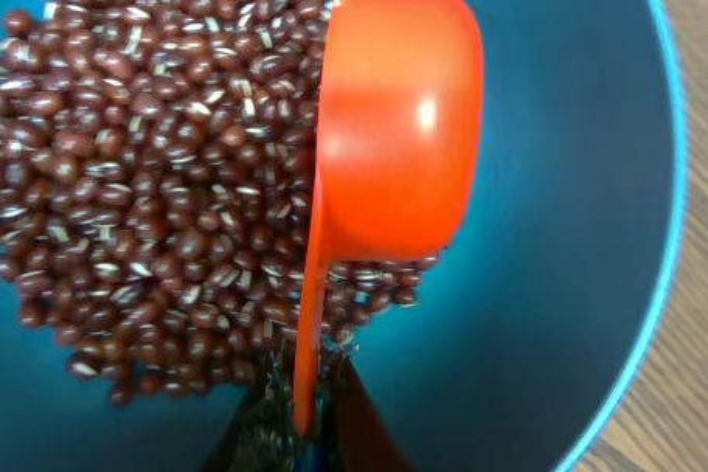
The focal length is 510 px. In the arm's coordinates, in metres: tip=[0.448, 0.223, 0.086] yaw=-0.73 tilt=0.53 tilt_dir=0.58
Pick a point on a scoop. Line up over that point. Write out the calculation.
Scoop: pixel (401, 86)
Spot straight below the gripper: (296, 333)
Gap right in the image ≈ 0.013 m
Gap up in the image ≈ 0.052 m
Image right, in the arm's axes = (cos(yaw), sin(yaw)) = (cos(-0.73), sin(-0.73)) = (0.745, -0.667)
Image up, in the arm's axes = (-sin(yaw), cos(yaw)) = (0.667, 0.745)
Move = gap right × image right + gap up × image up = 0.013 × (0.745, -0.667) + 0.052 × (0.667, 0.745) = (0.044, 0.030) m
Goal = tip + move = (0.448, 0.223) + (0.044, 0.030) = (0.492, 0.253) m
Length of the move = √(0.044² + 0.030²) = 0.053 m
Lined up before the move (within 0.02 m)? 0.053 ≥ 0.02, so no
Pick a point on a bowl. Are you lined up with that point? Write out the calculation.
Bowl: pixel (497, 368)
Spot straight below the gripper: (296, 333)
Gap right in the image ≈ 0.042 m
Gap up in the image ≈ -0.004 m
Image right, in the arm's axes = (cos(yaw), sin(yaw)) = (cos(-0.73), sin(-0.73)) = (0.745, -0.667)
Image up, in the arm's axes = (-sin(yaw), cos(yaw)) = (0.667, 0.745)
Move = gap right × image right + gap up × image up = 0.042 × (0.745, -0.667) + (-0.004) × (0.667, 0.745) = (0.029, -0.031) m
Goal = tip + move = (0.448, 0.223) + (0.029, -0.031) = (0.477, 0.192) m
Length of the move = √(0.029² + (-0.031)²) = 0.042 m
Lined up (within 0.02 m)? 0.042 ≥ 0.02, so no
